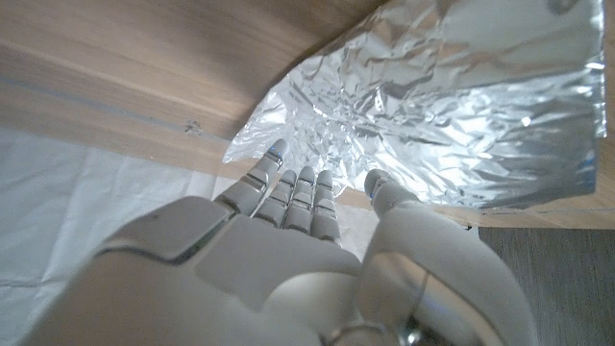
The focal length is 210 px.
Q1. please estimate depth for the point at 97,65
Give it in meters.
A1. 0.184 m

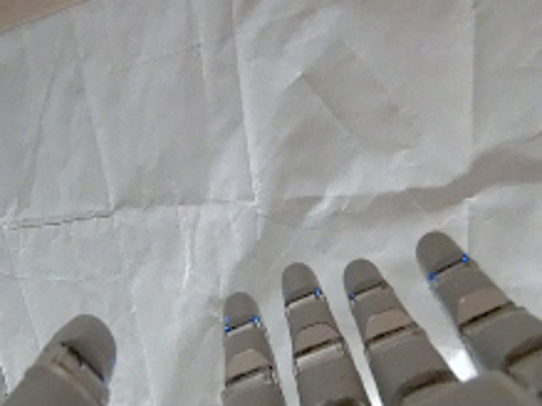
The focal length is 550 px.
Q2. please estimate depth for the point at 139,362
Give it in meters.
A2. 0.776 m

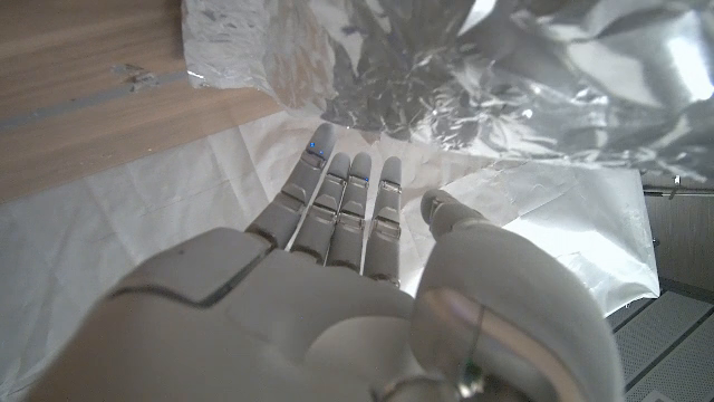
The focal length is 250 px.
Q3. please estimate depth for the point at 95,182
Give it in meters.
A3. 0.409 m

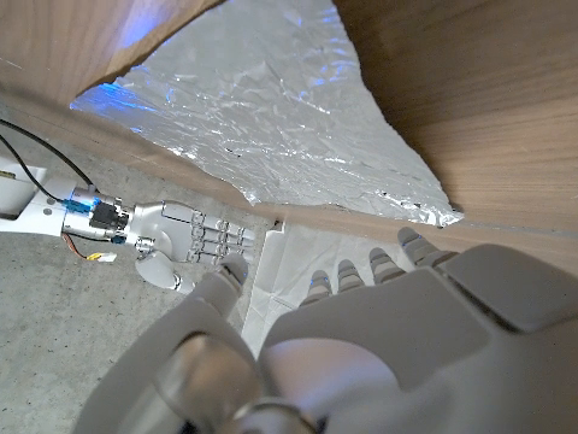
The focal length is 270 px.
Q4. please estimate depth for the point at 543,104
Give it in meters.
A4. 0.139 m

